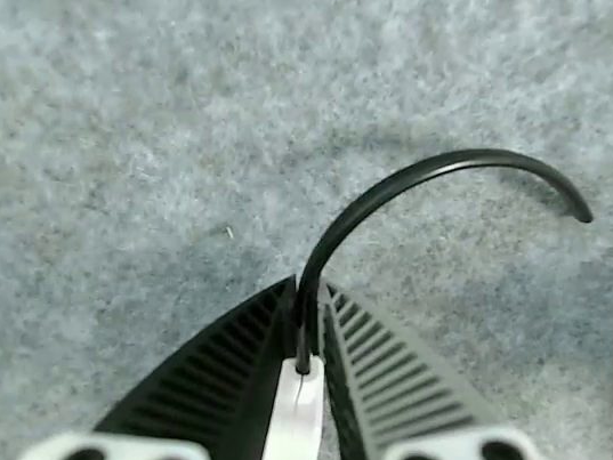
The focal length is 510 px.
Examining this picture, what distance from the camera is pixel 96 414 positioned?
6.39 inches

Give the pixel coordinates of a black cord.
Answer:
(418, 174)

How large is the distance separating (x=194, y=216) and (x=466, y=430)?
83 millimetres

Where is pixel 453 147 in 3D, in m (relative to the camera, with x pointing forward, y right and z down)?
(0.125, 0.036, -0.020)

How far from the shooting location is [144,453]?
7.5 cm

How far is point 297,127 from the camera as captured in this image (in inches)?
4.82

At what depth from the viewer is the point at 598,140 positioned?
0.125m

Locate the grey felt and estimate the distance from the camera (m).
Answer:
(134,118), 0.121 m

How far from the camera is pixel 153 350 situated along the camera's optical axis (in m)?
0.151

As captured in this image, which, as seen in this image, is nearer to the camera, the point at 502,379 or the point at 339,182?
the point at 339,182

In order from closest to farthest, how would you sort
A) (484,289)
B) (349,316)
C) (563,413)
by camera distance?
(349,316), (484,289), (563,413)

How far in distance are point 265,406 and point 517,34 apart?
9.7cm

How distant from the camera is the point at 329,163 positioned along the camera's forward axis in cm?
12.6

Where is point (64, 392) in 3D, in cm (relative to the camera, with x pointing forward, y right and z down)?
(15.8, -7.2, 4.8)

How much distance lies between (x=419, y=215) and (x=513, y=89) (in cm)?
3.7

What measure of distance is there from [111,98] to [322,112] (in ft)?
0.158

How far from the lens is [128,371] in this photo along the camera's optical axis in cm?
15.4

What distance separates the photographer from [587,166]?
0.420 feet

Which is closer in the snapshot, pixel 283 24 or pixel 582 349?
pixel 283 24
